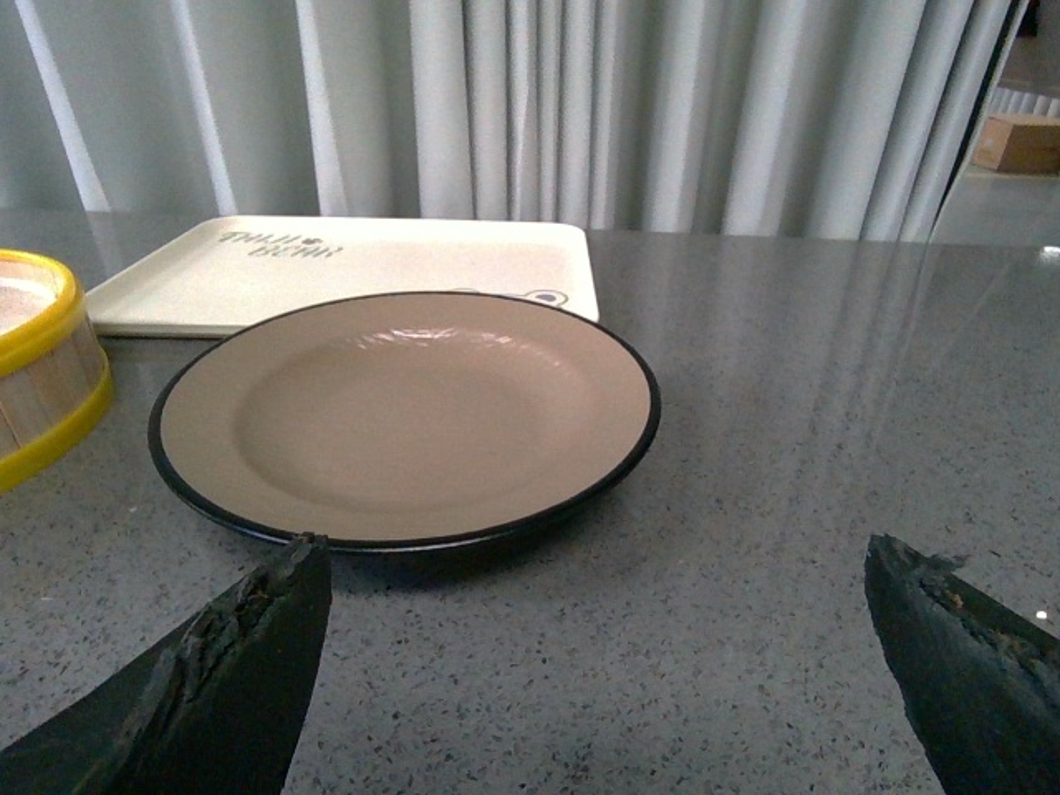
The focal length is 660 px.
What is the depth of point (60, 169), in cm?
75.3
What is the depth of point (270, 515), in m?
0.23
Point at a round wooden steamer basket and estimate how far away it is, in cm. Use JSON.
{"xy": [57, 388], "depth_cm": 33.2}
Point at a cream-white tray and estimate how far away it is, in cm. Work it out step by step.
Location: (237, 272)
Edge pixels: (109, 280), (589, 261)
Size in pixels = √((589 − 109)² + (280 − 261)²) = 480 px
True size ≈ 40.1 cm
Distance from the camera = focal length × true size / size in pixels = 660 × 40.1 / 480 = 55.1 cm
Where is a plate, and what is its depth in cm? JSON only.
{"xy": [403, 421], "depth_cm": 33.8}
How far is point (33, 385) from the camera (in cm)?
31.7
